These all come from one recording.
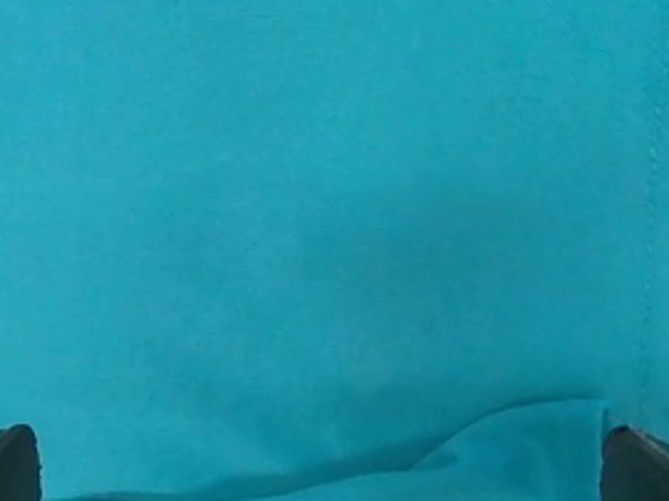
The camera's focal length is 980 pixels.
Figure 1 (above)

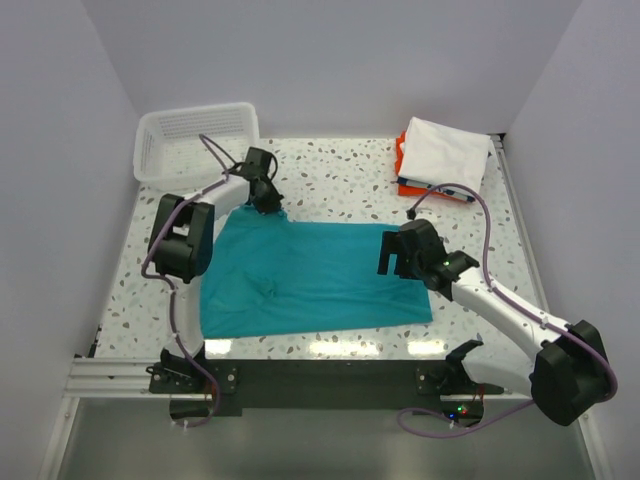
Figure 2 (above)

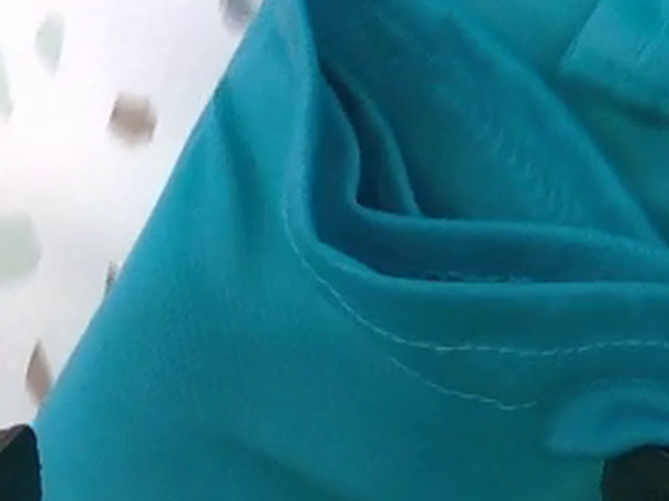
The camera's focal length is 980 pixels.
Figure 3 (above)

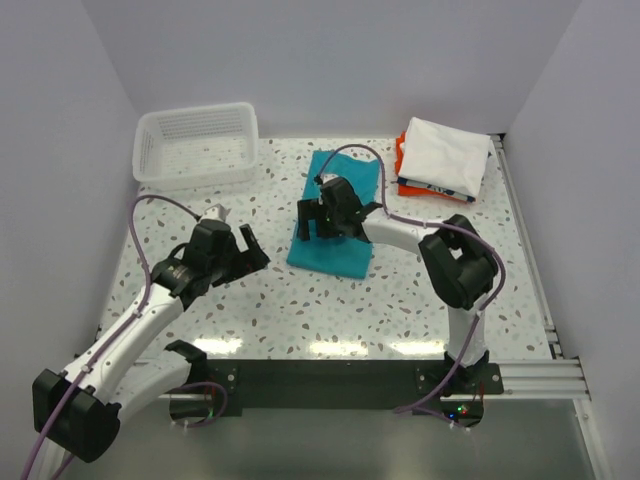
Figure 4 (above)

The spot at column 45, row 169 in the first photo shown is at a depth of twenty-three centimetres.
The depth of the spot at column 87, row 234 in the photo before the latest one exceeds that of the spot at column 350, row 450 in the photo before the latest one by four centimetres.
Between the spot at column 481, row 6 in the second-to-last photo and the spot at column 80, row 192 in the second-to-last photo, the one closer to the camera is the spot at column 481, row 6 in the second-to-last photo.
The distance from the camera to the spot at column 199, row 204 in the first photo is twenty-two centimetres.
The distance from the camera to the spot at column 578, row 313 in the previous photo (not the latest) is fourteen centimetres.
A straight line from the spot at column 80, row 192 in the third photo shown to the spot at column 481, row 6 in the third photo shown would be nine centimetres long.
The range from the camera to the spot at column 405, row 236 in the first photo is twenty-two centimetres.
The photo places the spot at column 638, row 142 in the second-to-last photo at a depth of fifteen centimetres.
